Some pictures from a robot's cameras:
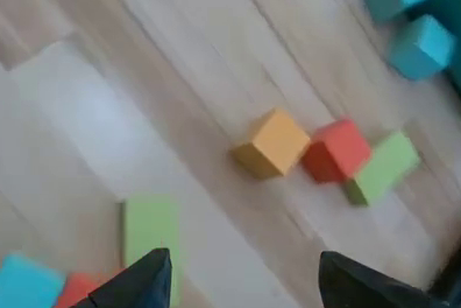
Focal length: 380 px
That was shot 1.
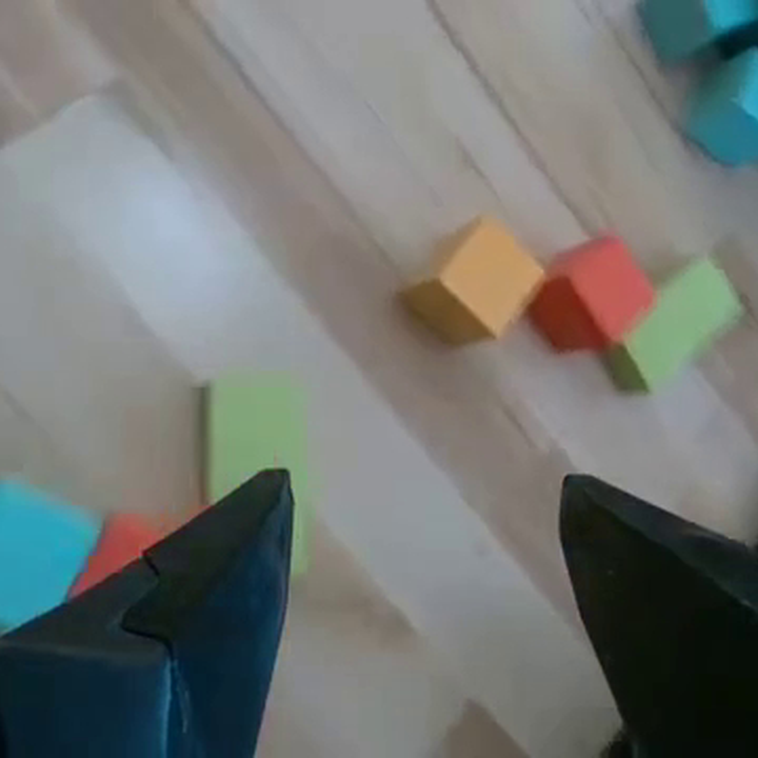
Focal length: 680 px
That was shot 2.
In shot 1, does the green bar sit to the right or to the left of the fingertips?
Left
